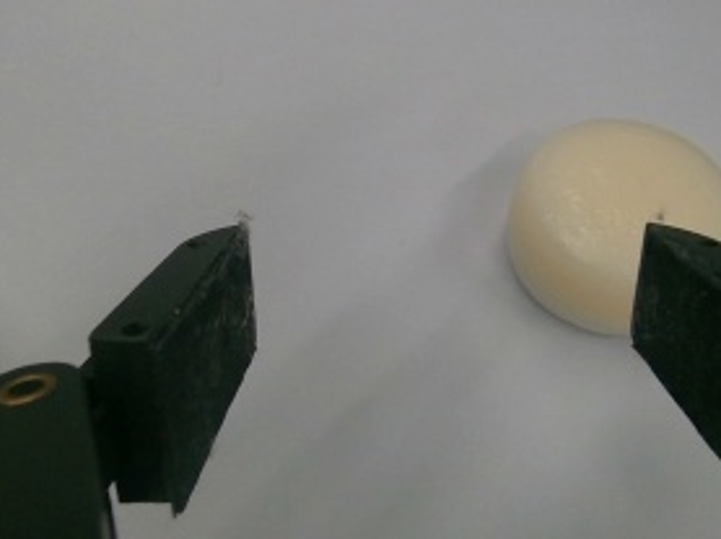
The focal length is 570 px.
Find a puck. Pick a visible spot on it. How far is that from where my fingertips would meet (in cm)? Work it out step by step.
Where the fingertips would meet: pixel (434, 265), depth ≈ 11.4 cm
Puck: pixel (618, 213), depth ≈ 15.8 cm
Ahead = object depth - fingertip depth = 15.8 - 11.4 = 4.4 cm
Right of the fingertips ≈ 5.6 cm
Down from the fingertips ≈ -1.2 cm
Straight-line distance = √(ahead² + right² + down²) = √(4.4² + 5.6² + (-1.2)²) = 7.2 cm
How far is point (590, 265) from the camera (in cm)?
15.4
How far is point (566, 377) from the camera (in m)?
0.17
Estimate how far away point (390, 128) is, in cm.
22.2
